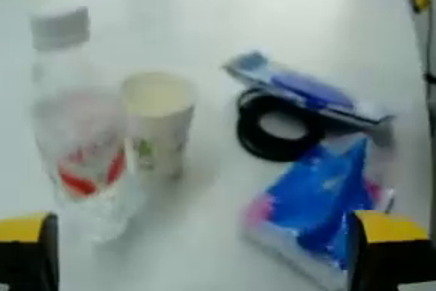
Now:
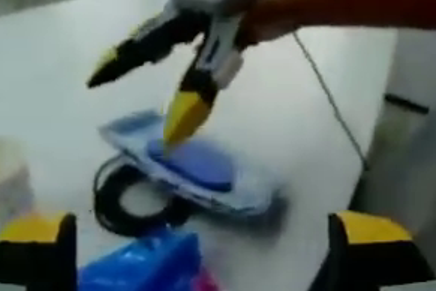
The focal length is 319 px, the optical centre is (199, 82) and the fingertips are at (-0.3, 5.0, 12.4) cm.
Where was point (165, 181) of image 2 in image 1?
[311, 103]
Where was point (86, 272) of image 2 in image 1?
[274, 192]
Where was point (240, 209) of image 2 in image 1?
[376, 120]
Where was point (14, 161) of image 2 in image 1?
[184, 89]
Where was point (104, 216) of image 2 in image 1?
[252, 145]
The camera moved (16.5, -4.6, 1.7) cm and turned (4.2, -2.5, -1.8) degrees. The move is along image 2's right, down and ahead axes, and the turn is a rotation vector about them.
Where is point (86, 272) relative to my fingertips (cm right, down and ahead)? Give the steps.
Match in image 1: (274, 192)
Lens distortion: too large to triangulate
Depth ≈ 22.4 cm
Right of the camera ≈ -9.7 cm
Down from the camera ≈ 16.2 cm
From the fingertips = (right, down, depth) - fingertips = (-9.7, 16.2, 22.4) - (-0.3, 5.0, 12.4) = (-9.4, 11.2, 10.0) cm
Between the fingers? no
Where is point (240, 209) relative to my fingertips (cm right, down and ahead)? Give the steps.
Match in image 1: (376, 120)
Lens distortion: too large to triangulate
Depth ≈ 27.1 cm
Right of the camera ≈ 3.7 cm
Down from the camera ≈ 11.5 cm
From the fingertips = (right, down, depth) - fingertips = (3.7, 11.5, 27.1) - (-0.3, 5.0, 12.4) = (4.0, 6.5, 14.7) cm
Between the fingers? no
